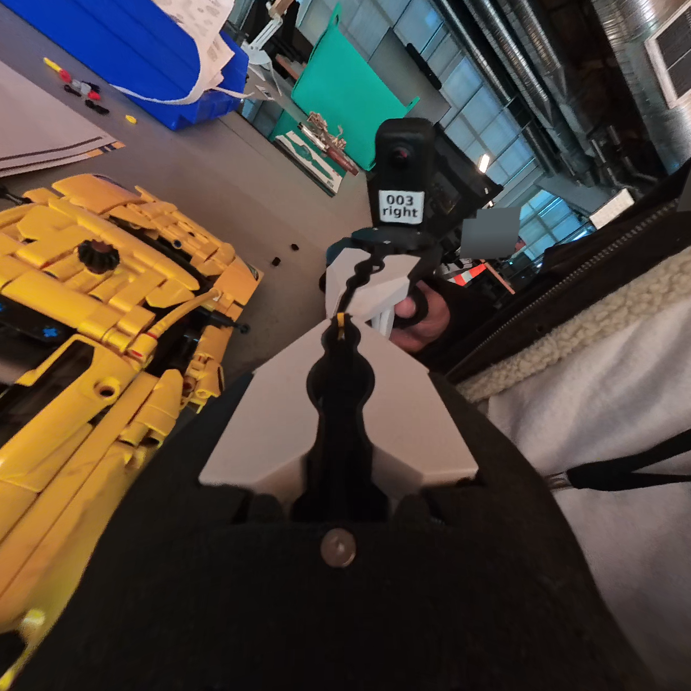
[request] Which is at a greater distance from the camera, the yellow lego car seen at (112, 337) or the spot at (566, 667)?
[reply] The yellow lego car seen at (112, 337).
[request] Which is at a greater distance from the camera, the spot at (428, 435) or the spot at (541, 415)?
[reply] The spot at (541, 415).
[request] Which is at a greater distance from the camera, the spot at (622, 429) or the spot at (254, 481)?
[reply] The spot at (622, 429).
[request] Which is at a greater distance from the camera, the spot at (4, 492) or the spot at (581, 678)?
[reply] The spot at (4, 492).
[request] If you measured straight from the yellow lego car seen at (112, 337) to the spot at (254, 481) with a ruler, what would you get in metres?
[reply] 0.092 m.
